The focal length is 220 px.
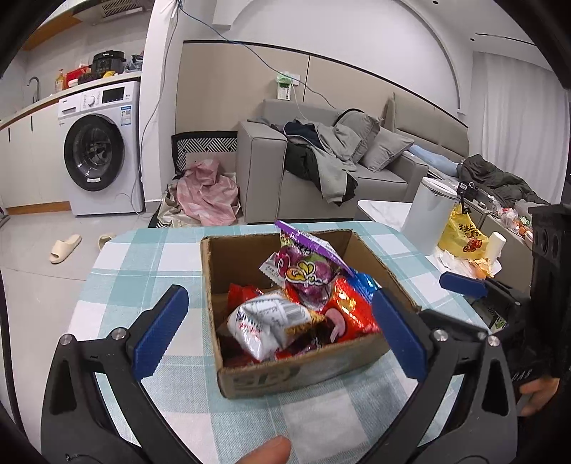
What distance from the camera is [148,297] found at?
0.266m

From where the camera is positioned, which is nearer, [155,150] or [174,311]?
[174,311]

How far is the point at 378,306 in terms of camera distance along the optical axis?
0.102 m

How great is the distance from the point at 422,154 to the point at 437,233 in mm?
1555

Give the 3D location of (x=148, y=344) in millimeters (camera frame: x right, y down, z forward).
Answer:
(-51, 47, 65)

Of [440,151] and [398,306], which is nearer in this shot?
[398,306]

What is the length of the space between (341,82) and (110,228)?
83.93 inches

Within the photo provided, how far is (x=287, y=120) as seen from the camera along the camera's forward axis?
158.1 centimetres

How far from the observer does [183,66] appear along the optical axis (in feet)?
4.145

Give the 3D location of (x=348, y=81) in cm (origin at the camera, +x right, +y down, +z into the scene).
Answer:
(62.5, -129.1, 161.8)

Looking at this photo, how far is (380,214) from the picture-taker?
2.717 feet

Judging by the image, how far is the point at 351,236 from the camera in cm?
29.0

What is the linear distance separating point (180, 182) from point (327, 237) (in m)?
1.419

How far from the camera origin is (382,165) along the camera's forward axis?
1.484 metres

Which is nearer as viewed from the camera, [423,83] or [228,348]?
[228,348]

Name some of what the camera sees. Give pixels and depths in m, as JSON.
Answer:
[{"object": "box", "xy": [250, 382], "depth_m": 0.139}]

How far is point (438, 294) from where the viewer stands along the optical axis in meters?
0.334

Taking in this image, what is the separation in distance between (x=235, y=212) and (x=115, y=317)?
1.108 metres
